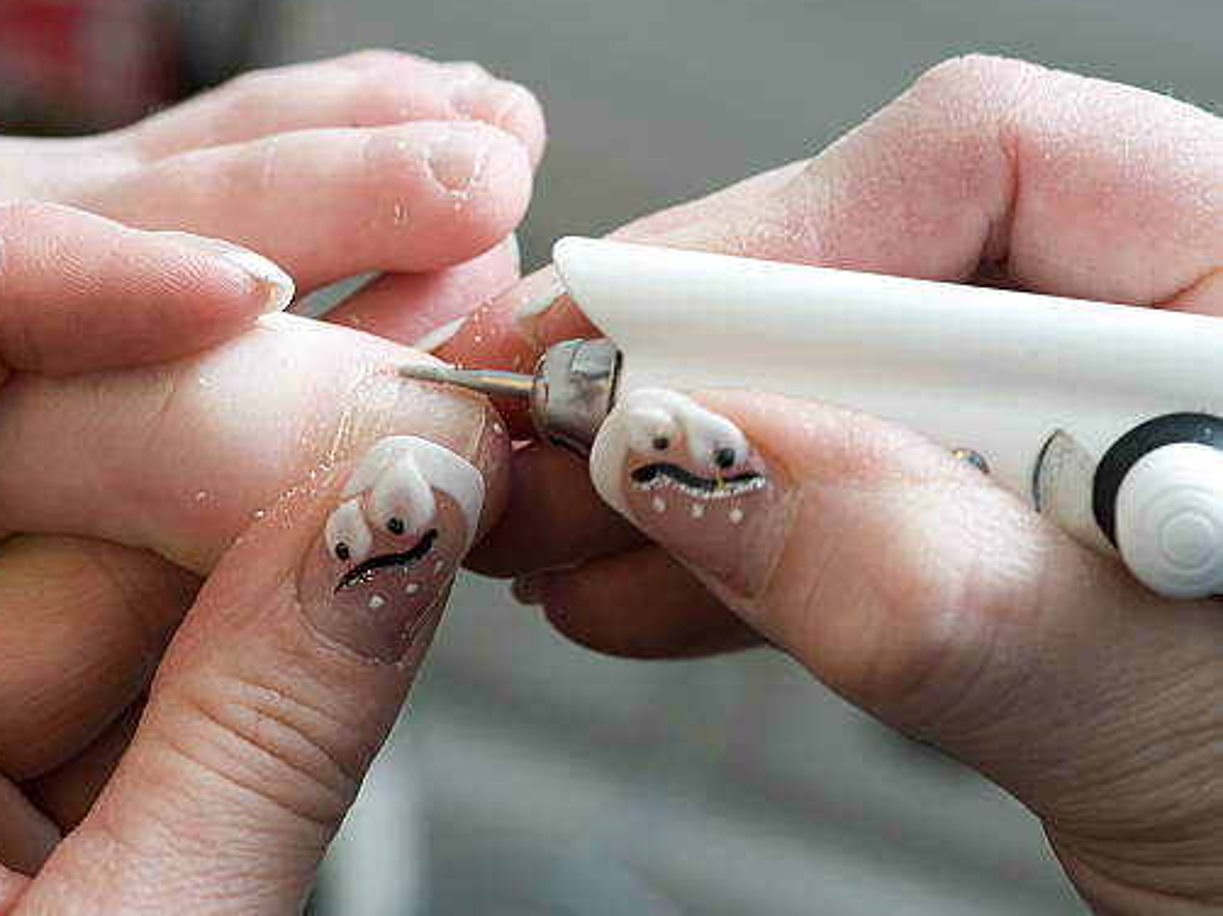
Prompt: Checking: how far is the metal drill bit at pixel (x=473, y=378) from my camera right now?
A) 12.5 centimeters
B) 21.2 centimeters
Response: B

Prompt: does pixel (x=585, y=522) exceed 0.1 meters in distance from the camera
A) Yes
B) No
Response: A

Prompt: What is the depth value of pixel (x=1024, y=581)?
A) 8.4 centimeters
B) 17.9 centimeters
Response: B

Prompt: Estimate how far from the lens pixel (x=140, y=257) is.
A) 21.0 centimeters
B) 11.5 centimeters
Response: A

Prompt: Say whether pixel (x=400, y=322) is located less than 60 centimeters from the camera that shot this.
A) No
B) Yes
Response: B

